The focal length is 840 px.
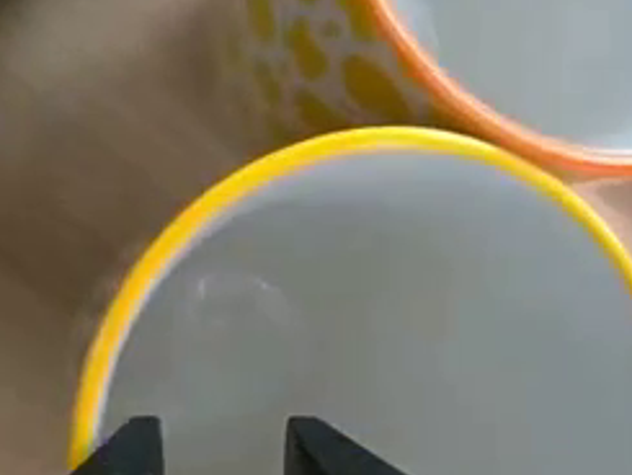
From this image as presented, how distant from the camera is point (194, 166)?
21.4 cm

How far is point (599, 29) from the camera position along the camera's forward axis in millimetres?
154

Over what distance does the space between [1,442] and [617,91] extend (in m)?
0.18

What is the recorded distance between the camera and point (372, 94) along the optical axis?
0.13 meters

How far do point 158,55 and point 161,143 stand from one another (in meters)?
0.02

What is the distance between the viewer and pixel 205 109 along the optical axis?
0.21 m

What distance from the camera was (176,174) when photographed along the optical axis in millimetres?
212

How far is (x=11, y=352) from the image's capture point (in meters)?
0.22

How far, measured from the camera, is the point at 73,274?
201 millimetres

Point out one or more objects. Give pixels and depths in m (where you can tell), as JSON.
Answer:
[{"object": "orange-rimmed mug", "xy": [594, 1], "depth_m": 0.155}, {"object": "yellow-rimmed white mug", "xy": [437, 336]}]

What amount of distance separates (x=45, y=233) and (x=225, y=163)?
1.95 inches

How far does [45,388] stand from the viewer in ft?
0.77

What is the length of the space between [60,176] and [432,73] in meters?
0.11

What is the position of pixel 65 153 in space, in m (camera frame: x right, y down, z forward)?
(-0.062, -0.021, 0.201)

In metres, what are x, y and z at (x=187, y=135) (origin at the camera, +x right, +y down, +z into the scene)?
(-0.033, -0.026, 0.213)
